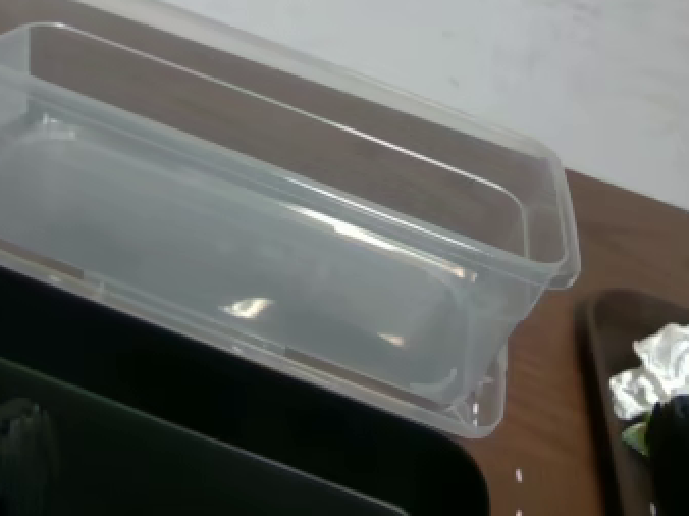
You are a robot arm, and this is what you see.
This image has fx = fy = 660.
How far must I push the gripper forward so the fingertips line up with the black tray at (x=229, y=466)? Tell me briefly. About 12.3cm along the axis.
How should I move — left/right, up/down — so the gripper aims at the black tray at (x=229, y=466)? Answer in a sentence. Go 4.8cm to the left and 14.4cm down.
